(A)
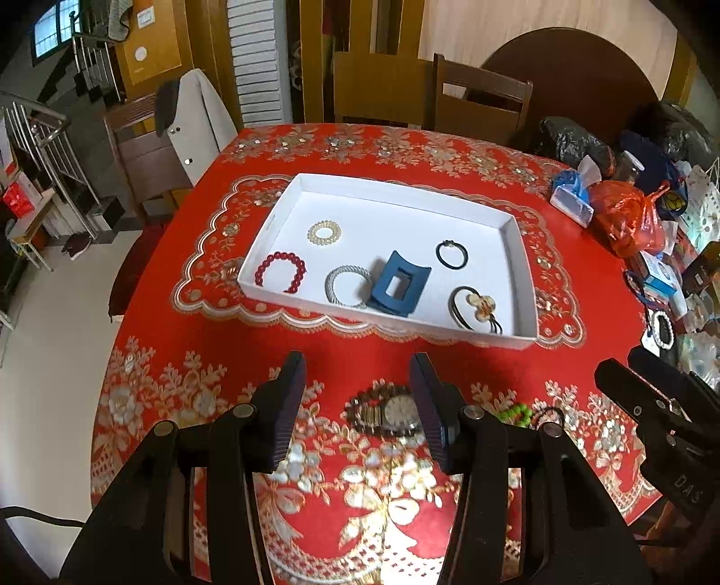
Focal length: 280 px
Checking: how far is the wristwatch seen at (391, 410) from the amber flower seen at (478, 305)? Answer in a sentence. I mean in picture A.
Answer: The segment joining the wristwatch seen at (391, 410) and the amber flower seen at (478, 305) has a length of 163 millimeters.
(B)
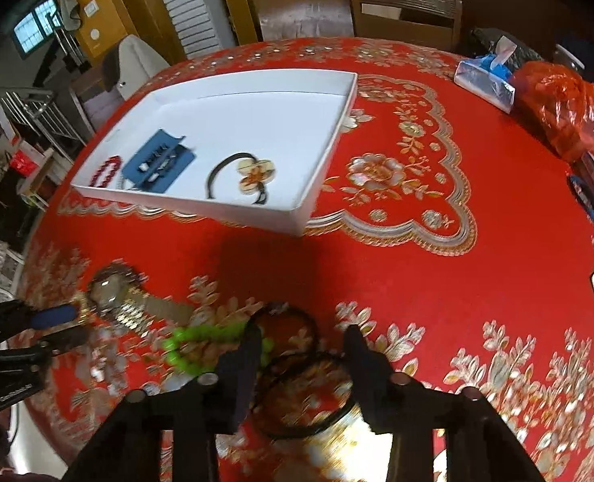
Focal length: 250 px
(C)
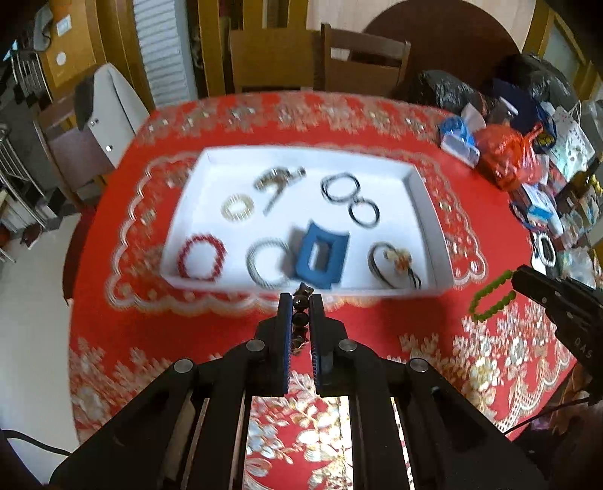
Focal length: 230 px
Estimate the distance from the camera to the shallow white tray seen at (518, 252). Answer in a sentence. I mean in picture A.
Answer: Along the camera's viewing axis, the shallow white tray seen at (518, 252) is 341 millimeters out.
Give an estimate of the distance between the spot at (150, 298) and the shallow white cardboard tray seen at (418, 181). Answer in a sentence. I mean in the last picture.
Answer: The shallow white cardboard tray seen at (418, 181) lies at a distance from the spot at (150, 298) of about 414 millimeters.
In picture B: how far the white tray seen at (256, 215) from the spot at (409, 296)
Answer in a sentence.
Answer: The actual distance between the white tray seen at (256, 215) and the spot at (409, 296) is close to 113 millimeters.
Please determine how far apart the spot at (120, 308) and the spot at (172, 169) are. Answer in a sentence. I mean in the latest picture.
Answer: From the spot at (120, 308) to the spot at (172, 169) it is 242 millimeters.
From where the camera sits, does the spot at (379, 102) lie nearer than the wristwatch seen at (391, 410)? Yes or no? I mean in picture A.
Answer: no
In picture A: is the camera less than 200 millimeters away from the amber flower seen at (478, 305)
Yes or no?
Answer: no
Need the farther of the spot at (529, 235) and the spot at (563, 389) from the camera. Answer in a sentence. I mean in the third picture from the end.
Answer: Between the spot at (529, 235) and the spot at (563, 389), the more distant from the lens is the spot at (529, 235).
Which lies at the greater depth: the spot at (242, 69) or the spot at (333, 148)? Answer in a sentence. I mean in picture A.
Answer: Of the two, the spot at (242, 69) and the spot at (333, 148), the farther is the spot at (242, 69).
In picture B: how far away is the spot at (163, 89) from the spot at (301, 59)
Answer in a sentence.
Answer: As the crow flies, the spot at (301, 59) to the spot at (163, 89) is 235 millimeters.
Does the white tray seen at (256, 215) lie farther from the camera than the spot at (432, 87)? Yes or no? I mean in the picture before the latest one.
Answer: no
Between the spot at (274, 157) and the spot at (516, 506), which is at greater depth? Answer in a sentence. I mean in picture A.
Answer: Between the spot at (516, 506) and the spot at (274, 157), the one that lies farther from the camera is the spot at (274, 157).
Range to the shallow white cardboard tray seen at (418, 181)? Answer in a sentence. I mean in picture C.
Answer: The z-distance from the camera to the shallow white cardboard tray seen at (418, 181) is 323 millimeters.
